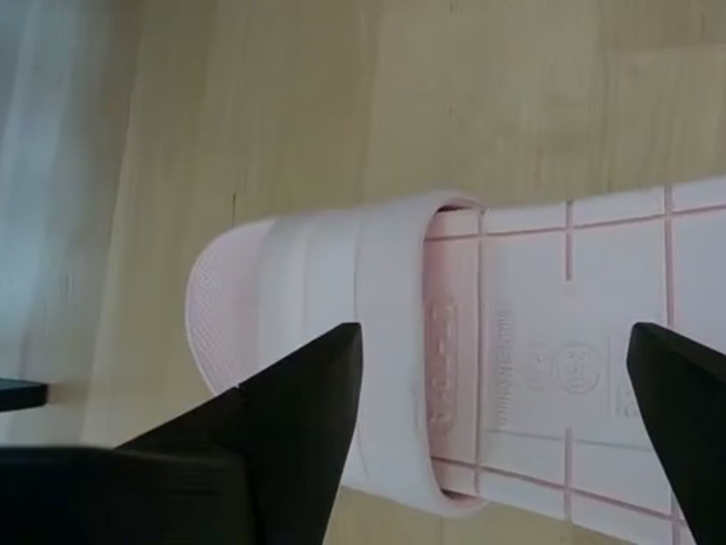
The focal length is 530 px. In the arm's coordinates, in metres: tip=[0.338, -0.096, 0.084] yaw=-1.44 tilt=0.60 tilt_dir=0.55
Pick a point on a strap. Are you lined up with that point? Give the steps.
Strap: pixel (396, 369)
Going straight down, the gripper lands at: (507, 353)
Gap right in the picture ≈ -0.030 m
Gap up in the picture ≈ -0.003 m
Picture right, in the arm's axes = (cos(yaw), sin(yaw)) = (cos(-1.44), sin(-1.44)) = (0.130, -0.991)
Picture up, in the arm's axes = (-sin(yaw), cos(yaw)) = (0.991, 0.130)
Move = gap right × picture right + gap up × picture up = -0.030 × (0.130, -0.991) + (-0.003) × (0.991, 0.130) = (-0.007, 0.029) m
Goal = tip + move = (0.338, -0.096) + (-0.007, 0.029) = (0.331, -0.067) m
Distance to move = √((-0.007)² + 0.029²) = 0.030 m
Lined up (within 0.02 m)? 0.030 ≥ 0.02, so no
